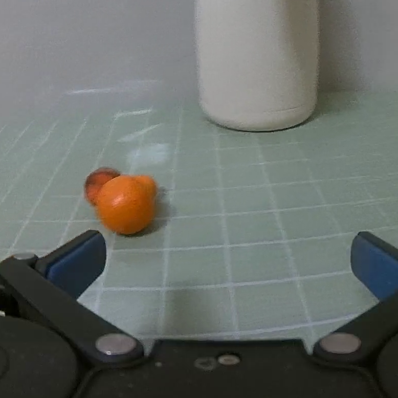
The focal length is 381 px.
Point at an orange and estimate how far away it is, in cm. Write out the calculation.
Position in the image: (125, 204)
Opposite edges: (94, 204), (157, 206)
Apparent span = √((157 - 94)² + (206 - 204)²) = 63 px
Physical span ≈ 4.1 cm
Depth = focal length × physical span / apparent span = 381 × 4.1 / 63 = 24.8 cm
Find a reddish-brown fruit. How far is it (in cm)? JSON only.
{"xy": [98, 180], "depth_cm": 25.8}
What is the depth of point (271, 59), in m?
0.35
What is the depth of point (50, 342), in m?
0.05
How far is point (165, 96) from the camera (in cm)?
49.6
